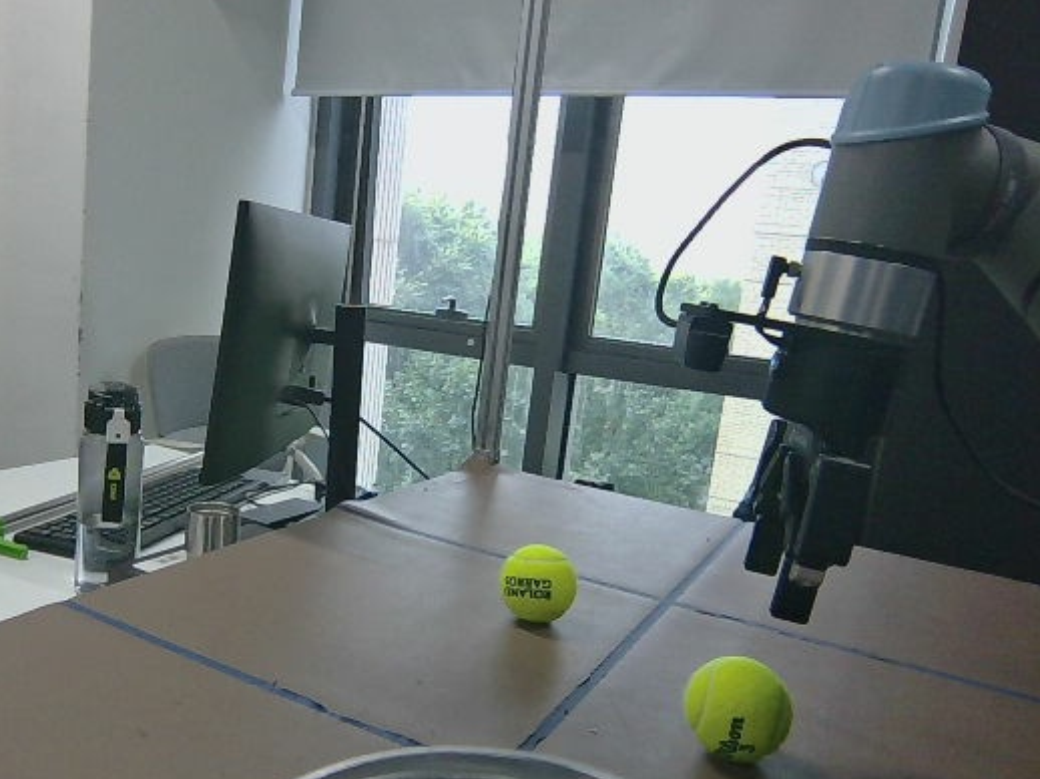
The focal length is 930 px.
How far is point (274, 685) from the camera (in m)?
0.66
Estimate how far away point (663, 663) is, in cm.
76.5
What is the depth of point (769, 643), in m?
0.83
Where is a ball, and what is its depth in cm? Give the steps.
Position in the image: (737, 707)
Edges: (696, 735), (780, 679)
Size in the image = √((780 - 696)² + (735 - 679)²) = 101 px
Physical size ≈ 6.5 cm
Depth = focal length × physical size / size in the image = 930 × 6.5 / 101 = 59.9 cm
